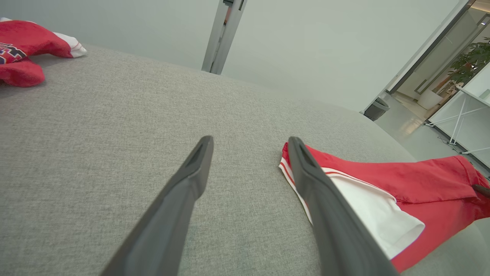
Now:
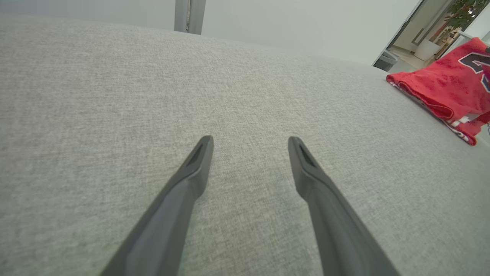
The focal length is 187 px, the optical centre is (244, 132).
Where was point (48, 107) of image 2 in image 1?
[154, 116]
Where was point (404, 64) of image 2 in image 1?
[405, 111]
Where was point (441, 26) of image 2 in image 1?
[444, 79]
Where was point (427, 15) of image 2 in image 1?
[431, 67]
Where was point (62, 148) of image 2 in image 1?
[164, 136]
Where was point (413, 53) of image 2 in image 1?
[416, 100]
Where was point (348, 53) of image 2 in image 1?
[343, 96]
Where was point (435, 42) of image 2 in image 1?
[438, 93]
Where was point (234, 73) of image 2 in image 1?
[244, 109]
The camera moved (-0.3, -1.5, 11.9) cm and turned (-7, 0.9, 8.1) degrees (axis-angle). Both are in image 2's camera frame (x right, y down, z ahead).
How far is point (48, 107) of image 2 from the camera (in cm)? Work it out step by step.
Match in image 1: (154, 116)
Lens distortion: too large to triangulate
Depth ~ 10.2 cm
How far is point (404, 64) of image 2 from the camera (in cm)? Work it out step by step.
Match in image 1: (405, 111)
Lens distortion: too large to triangulate
Depth ~ 293.2 cm
